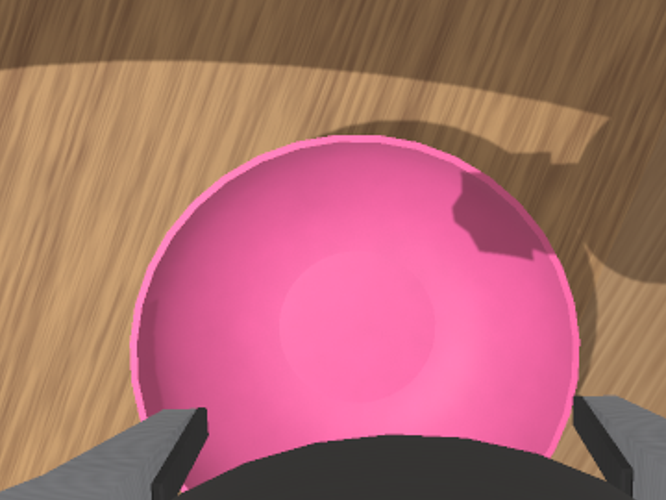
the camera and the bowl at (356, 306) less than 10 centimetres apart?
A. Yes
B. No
B.
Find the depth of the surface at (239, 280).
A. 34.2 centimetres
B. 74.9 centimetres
A.
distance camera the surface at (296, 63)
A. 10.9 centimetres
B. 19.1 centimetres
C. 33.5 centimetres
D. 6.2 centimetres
C.
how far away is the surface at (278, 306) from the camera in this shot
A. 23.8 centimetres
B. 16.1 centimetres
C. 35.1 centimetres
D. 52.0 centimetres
C.
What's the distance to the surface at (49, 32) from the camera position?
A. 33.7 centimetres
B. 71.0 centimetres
A.
